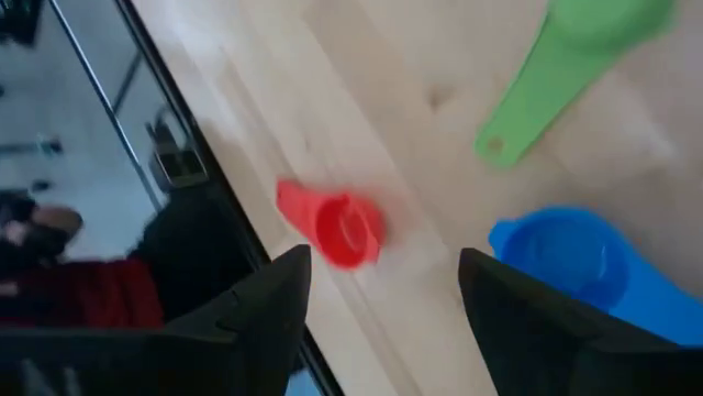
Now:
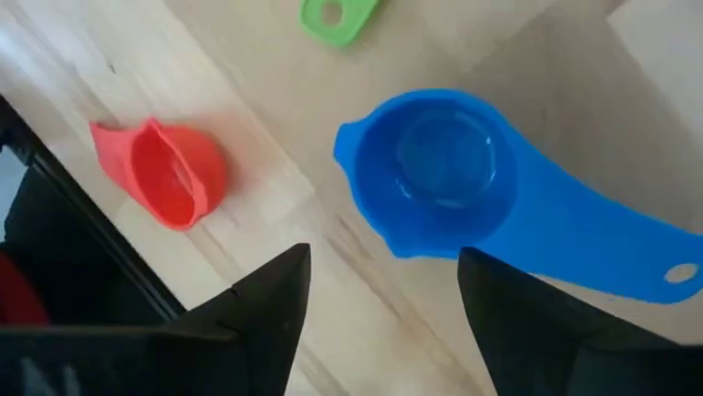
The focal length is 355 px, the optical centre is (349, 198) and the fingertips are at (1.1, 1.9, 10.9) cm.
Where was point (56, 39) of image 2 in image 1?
[273, 123]
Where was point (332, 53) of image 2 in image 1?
[487, 168]
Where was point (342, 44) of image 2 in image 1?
[500, 166]
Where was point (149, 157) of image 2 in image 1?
[328, 214]
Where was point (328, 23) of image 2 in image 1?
[493, 151]
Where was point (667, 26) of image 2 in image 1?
out of view
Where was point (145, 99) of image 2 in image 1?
[327, 172]
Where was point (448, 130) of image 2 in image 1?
[577, 238]
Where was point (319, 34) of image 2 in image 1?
[485, 158]
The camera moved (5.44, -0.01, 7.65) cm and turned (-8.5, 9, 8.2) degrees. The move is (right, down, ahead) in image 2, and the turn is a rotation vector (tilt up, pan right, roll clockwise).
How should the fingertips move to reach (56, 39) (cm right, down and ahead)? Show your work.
Same point in image 1: (273, 123)
Lens distortion: small
With the camera's turn undone = (273, 123) rotated by (8.5, -9, -8.2) degrees = (192, 78)
Shift in x = 192 − 56 = 136 px
Pixels from centre = 192 − 349 = -157 px
Depth = (focal length × move right − pixels from centre × move ahead) / shift = (355 × 5.44 − (-157) × 7.65) / 136 = (1931.2 − (-1201.05)) / 136 = 3132.25 / 136 = 23.0 cm
Right of the camera ≈ -19.2 cm
Down from the camera ≈ -10.5 cm
Offset = (right, down, depth) − fingertips = (-19.2, -10.5, 23.0) − (1.1, 1.9, 10.9) = (-20.3, -12.4, 12.1) cm
Between the fingers? no
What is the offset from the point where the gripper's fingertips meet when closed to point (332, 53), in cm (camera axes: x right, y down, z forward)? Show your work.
Same point in image 1: (487, 168)
Lens distortion: small
With the camera's turn undone = (487, 168) rotated by (8.5, -9, -8.2) degrees = (420, 101)
Shift in x = 420 − 332 = 88 px
Pixels from centre = 420 − 349 = 71 px
Depth = (focal length × move right − pixels from centre × move ahead) / shift = (355 × 5.44 − 71 × 7.65) / 88 = (1931.2 − 543.15) / 88 = 1388.05 / 88 = 15.8 cm
Right of the camera = (x − centre x) × depth / focal length = (332 − 349) × 15.8 / 355 = -0.8 cm
Down from the camera = (y − centre y) × depth / focal length = (53 − 198) × 15.8 / 355 = -6.5 cm
Offset = (right, down, depth) − fingertips = (-0.8, -6.5, 15.8) − (1.1, 1.9, 10.9) = (-1.9, -8.4, 4.9) cm
Between the fingers? no
